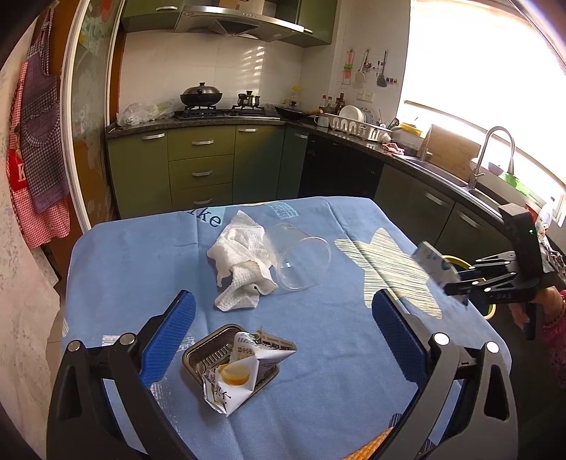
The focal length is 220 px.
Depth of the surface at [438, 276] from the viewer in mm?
237
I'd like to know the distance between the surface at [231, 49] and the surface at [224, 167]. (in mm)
1112
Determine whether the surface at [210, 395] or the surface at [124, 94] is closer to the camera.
surface at [210, 395]
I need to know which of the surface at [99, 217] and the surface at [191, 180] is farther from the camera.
surface at [191, 180]
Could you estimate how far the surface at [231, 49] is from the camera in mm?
1327
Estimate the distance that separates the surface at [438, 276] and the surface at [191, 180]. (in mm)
1444
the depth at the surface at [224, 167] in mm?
1434
